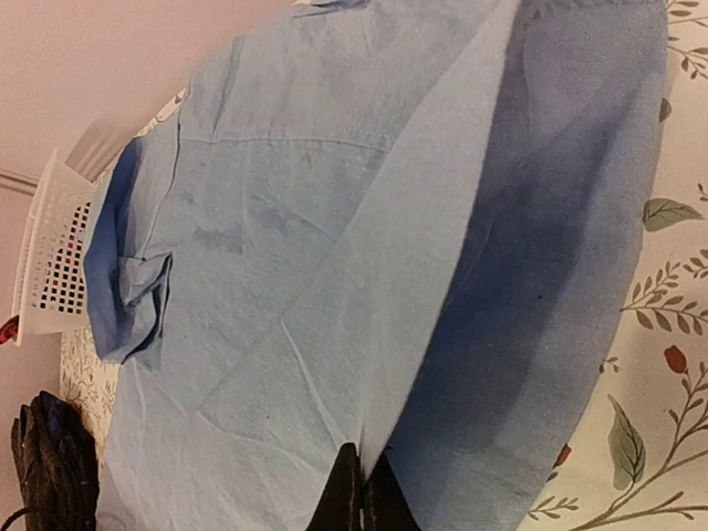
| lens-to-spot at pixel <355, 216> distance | 0.167m |
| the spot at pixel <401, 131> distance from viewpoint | 0.159m |
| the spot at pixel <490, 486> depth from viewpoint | 0.113m |
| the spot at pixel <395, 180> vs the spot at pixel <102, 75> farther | The spot at pixel <102, 75> |
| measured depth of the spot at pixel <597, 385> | 0.101m |
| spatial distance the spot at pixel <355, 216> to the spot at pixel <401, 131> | 0.043m |
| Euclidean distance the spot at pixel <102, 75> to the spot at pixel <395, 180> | 0.414m |
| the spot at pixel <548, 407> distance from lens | 0.110m |
